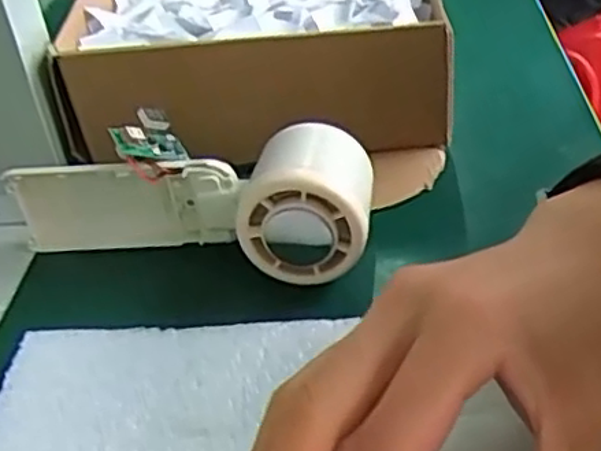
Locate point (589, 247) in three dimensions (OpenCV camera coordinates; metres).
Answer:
(0.090, 0.007, 0.237)

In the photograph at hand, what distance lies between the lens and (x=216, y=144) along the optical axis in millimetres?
437

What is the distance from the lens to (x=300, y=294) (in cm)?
35.2

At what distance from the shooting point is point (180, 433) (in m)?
0.283

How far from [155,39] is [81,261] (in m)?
0.134

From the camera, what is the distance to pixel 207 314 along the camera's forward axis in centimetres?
33.0

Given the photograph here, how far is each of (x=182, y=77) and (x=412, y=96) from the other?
0.388 feet

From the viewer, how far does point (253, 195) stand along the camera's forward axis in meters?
0.333

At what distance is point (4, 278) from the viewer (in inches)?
15.14

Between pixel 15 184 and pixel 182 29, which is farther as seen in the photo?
pixel 182 29

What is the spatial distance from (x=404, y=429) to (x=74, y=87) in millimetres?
286

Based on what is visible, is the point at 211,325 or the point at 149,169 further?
the point at 149,169

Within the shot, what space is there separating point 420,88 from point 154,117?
13.9 cm

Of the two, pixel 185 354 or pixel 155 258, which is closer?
pixel 185 354

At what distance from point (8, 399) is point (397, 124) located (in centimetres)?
23.6

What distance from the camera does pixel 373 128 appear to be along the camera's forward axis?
427mm

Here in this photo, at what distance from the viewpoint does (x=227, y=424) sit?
0.932 feet

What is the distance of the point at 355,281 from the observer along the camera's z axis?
34.6cm

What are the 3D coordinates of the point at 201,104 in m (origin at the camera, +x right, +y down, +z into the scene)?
(-0.050, -0.062, 0.420)

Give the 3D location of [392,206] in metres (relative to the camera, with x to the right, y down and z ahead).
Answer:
(0.047, -0.010, 0.401)

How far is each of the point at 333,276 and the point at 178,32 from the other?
7.23 inches

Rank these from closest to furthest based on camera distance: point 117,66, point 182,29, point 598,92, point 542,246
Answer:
1. point 542,246
2. point 117,66
3. point 182,29
4. point 598,92

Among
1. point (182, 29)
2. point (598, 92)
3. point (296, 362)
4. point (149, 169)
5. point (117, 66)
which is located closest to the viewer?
point (296, 362)
